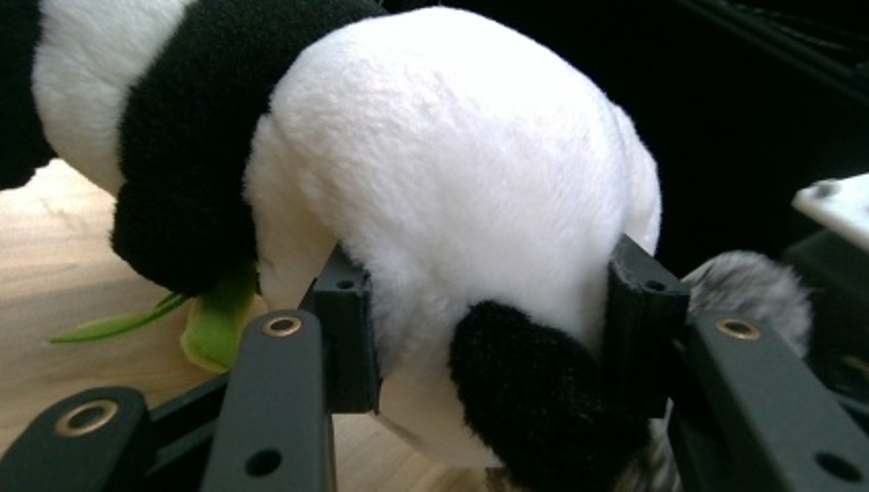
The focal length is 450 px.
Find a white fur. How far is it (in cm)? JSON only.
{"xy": [445, 146], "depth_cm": 7.9}
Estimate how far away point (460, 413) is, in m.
0.091
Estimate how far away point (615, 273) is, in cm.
8.3
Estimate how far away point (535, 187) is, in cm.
8.1
